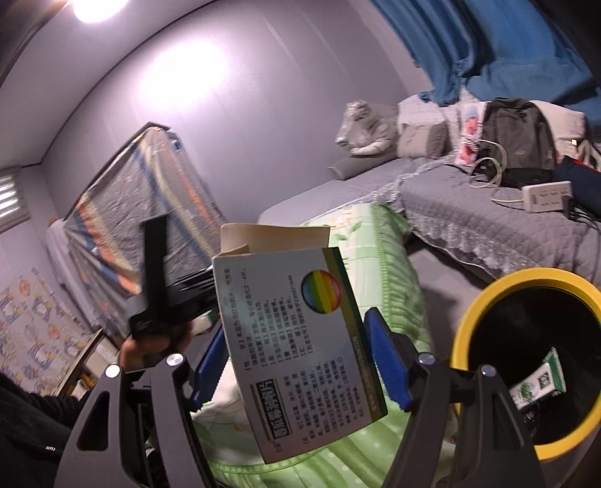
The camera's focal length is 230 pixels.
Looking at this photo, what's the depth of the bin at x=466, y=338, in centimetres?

21.3 cm

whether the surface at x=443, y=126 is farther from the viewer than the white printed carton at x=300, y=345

yes

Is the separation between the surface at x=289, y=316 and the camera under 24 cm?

yes

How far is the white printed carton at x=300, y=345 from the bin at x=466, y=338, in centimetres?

24.0 cm

